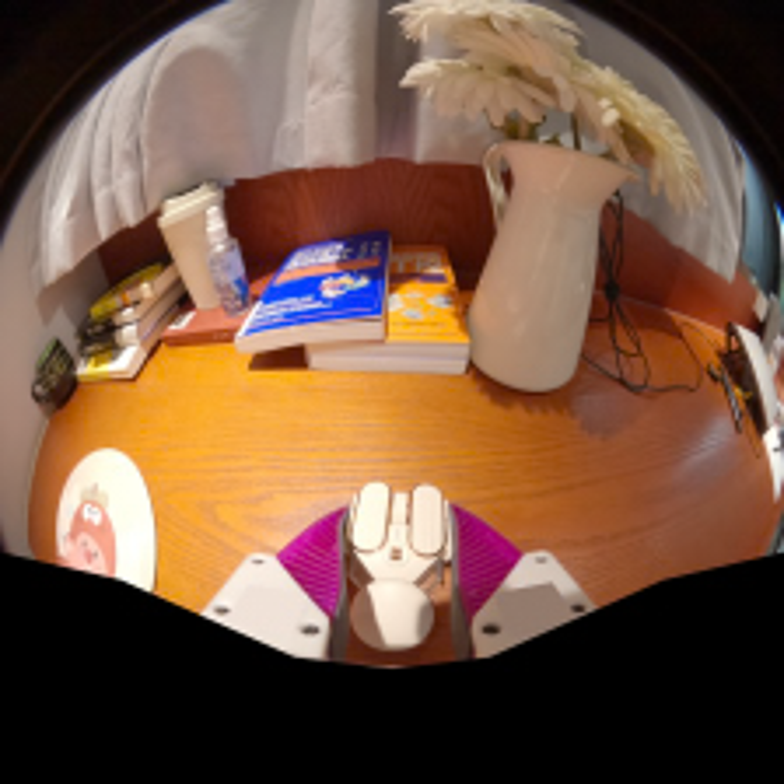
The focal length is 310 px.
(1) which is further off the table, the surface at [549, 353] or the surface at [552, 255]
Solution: The surface at [552, 255]
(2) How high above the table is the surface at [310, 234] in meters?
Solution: 0.067 m
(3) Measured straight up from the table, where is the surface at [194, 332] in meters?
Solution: 0.021 m
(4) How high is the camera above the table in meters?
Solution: 0.207 m
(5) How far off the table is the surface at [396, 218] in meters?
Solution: 0.083 m
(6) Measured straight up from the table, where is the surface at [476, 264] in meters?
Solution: 0.016 m
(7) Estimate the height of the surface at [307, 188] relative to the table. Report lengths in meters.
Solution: 0.139 m
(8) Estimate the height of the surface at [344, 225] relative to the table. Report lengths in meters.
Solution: 0.077 m
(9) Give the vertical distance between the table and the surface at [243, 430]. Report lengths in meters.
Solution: 0.000 m
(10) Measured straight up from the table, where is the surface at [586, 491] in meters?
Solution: 0.000 m
